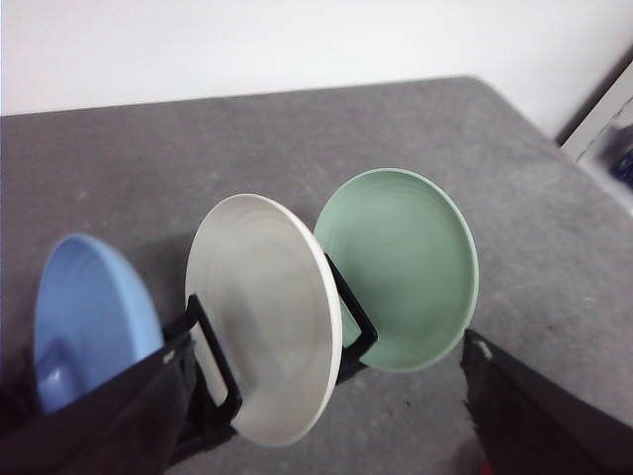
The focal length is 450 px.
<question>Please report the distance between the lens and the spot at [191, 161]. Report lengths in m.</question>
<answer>The camera is 0.607 m from the spot at [191, 161].</answer>
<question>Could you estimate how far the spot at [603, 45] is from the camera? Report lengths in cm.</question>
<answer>Close to 120.2 cm.</answer>
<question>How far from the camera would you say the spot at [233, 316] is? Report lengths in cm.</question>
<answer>It's 43.2 cm away.</answer>
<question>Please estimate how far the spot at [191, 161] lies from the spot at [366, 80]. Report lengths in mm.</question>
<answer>Close to 408 mm.</answer>
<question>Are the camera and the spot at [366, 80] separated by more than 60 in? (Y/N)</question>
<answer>N</answer>
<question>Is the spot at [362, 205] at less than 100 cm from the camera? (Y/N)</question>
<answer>Y</answer>
